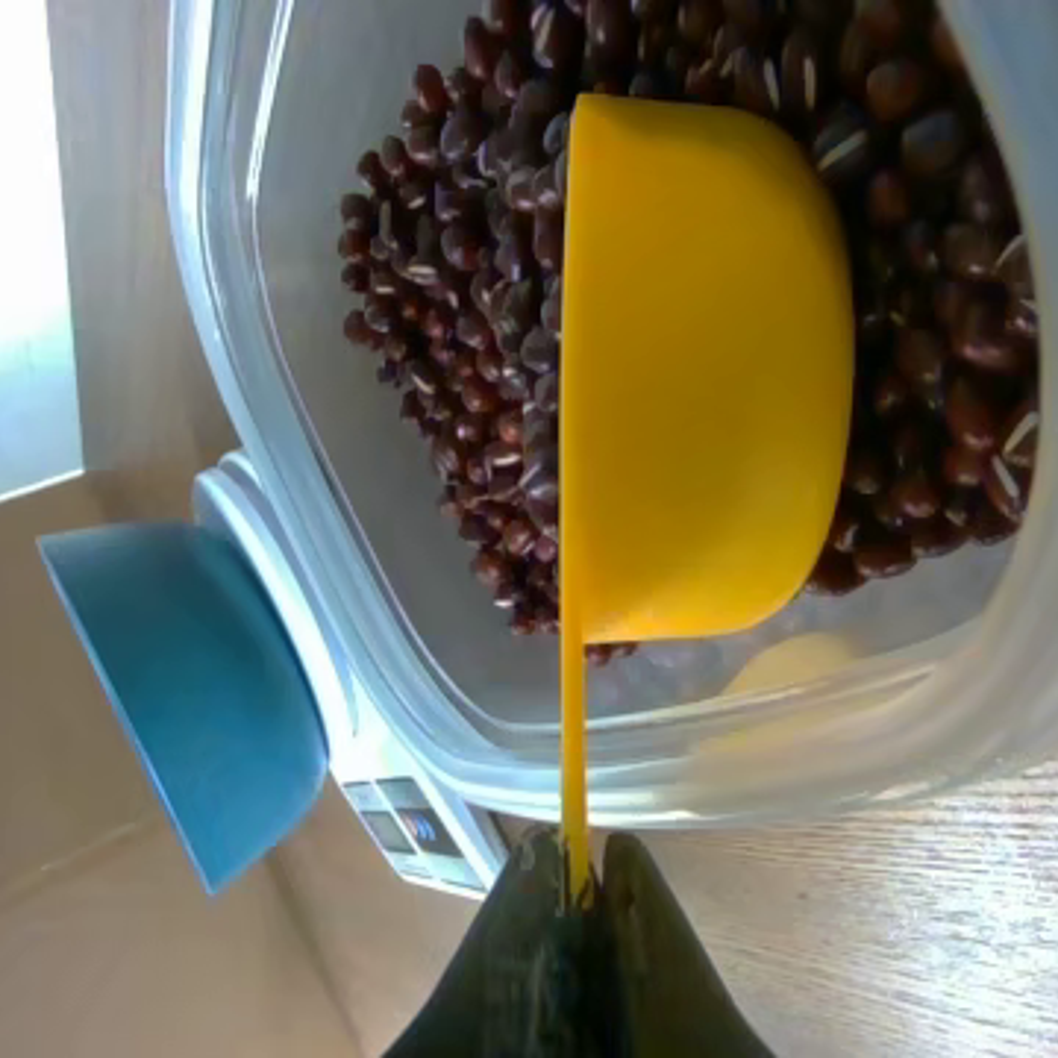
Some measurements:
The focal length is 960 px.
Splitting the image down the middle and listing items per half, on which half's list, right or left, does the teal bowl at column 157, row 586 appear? Left.
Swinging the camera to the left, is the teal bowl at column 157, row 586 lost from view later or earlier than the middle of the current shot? Later.
